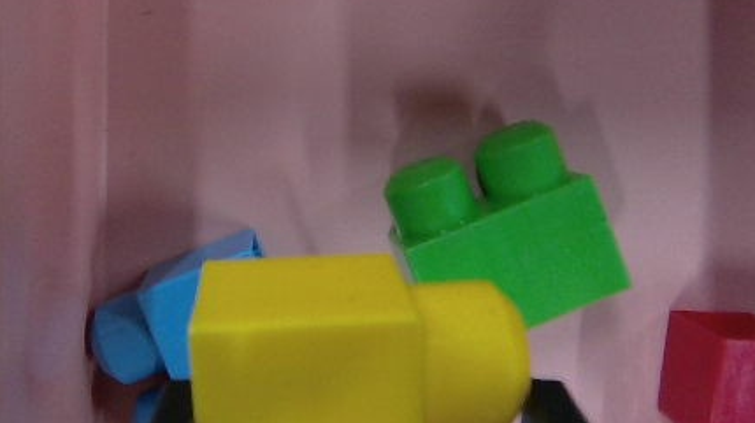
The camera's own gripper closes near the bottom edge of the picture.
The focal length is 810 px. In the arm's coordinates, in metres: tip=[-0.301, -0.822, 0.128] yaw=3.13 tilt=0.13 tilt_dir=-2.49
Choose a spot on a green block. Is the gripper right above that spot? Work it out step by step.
Green block: pixel (538, 236)
Going straight down, the gripper lands at: (373, 412)
Gap right in the image ≈ 0.066 m
Gap up in the image ≈ 0.018 m
Image right, in the arm's axes = (cos(yaw), sin(yaw)) = (cos(3.13), sin(3.13)) = (-1.000, 0.012)
Image up, in the arm's axes = (-sin(yaw), cos(yaw)) = (-0.012, -1.000)
Move = gap right * image right + gap up * image up = 0.066 * (-1.000, 0.012) + 0.018 * (-0.012, -1.000) = (-0.066, -0.017) m
Goal = tip + move = (-0.301, -0.822) + (-0.066, -0.017) = (-0.367, -0.839) m
Length of the move = sqrt((-0.066)^2 + (-0.017)^2) = 0.068 m
Lined up (within 0.02 m)? 0.068 >= 0.02, so no
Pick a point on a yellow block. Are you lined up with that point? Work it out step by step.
Yellow block: pixel (308, 344)
Going straight down, the gripper lands at: (373, 412)
Gap right in the image ≈ -0.014 m
Gap up in the image ≈ 0.019 m
Image right, in the arm's axes = (cos(yaw), sin(yaw)) = (cos(3.13), sin(3.13)) = (-1.000, 0.012)
Image up, in the arm's axes = (-sin(yaw), cos(yaw)) = (-0.012, -1.000)
Move = gap right * image right + gap up * image up = -0.014 * (-1.000, 0.012) + 0.019 * (-0.012, -1.000) = (0.014, -0.019) m
Goal = tip + move = (-0.301, -0.822) + (0.014, -0.019) = (-0.287, -0.841) m
Length of the move = sqrt(0.014^2 + (-0.019)^2) = 0.024 m
Lined up (within 0.02 m)? 0.024 >= 0.02, so no
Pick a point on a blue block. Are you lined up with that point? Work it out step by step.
Blue block: pixel (123, 346)
Going straight down, the gripper lands at: (373, 412)
Gap right in the image ≈ -0.062 m
Gap up in the image ≈ -0.014 m, after correcting for the viewing angle (in raw pixels, the point is above the landing spot)
Image right, in the arm's axes = (cos(yaw), sin(yaw)) = (cos(3.13), sin(3.13)) = (-1.000, 0.012)
Image up, in the arm's axes = (-sin(yaw), cos(yaw)) = (-0.012, -1.000)
Move = gap right * image right + gap up * image up = -0.062 * (-1.000, 0.012) + (-0.014) * (-0.012, -1.000) = (0.062, 0.013) m
Goal = tip + move = (-0.301, -0.822) + (0.062, 0.013) = (-0.239, -0.809) m
Length of the move = sqrt(0.062^2 + 0.013^2) = 0.063 m
Lined up (within 0.02 m)? 0.063 >= 0.02, so no
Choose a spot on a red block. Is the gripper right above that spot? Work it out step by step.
Red block: pixel (733, 367)
Going straight down, the gripper lands at: (373, 412)
Gap right in the image ≈ 0.133 m
Gap up in the image ≈ -0.028 m, after correcting for the viewing angle (in raw pixels, the point is above the landing spot)
Image right, in the arm's axes = (cos(yaw), sin(yaw)) = (cos(3.13), sin(3.13)) = (-1.000, 0.012)
Image up, in the arm's axes = (-sin(yaw), cos(yaw)) = (-0.012, -1.000)
Move = gap right * image right + gap up * image up = 0.133 * (-1.000, 0.012) + (-0.028) * (-0.012, -1.000) = (-0.133, 0.030) m
Goal = tip + move = (-0.301, -0.822) + (-0.133, 0.030) = (-0.434, -0.792) m
Length of the move = sqrt((-0.133)^2 + 0.030^2) = 0.136 m
Lined up (within 0.02 m)? 0.136 >= 0.02, so no
